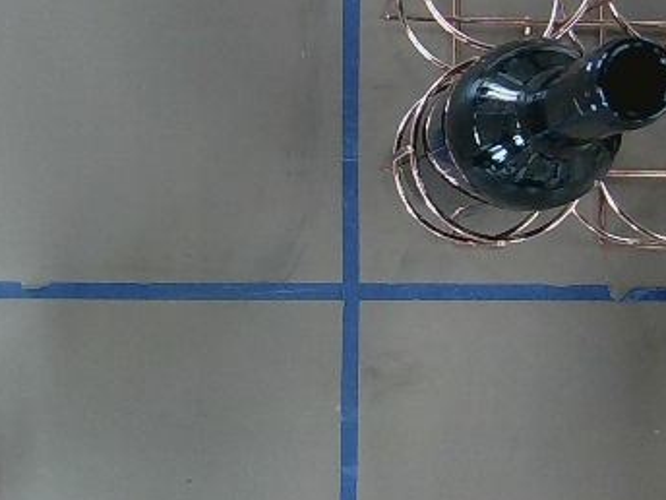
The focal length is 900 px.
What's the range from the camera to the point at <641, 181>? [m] around 0.539 m
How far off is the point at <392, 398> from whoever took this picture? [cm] around 52.7 cm
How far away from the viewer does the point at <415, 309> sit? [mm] around 528 mm
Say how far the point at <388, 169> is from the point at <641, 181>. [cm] around 15.1 cm
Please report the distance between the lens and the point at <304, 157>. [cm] around 52.4 cm
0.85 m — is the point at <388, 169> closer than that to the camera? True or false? true
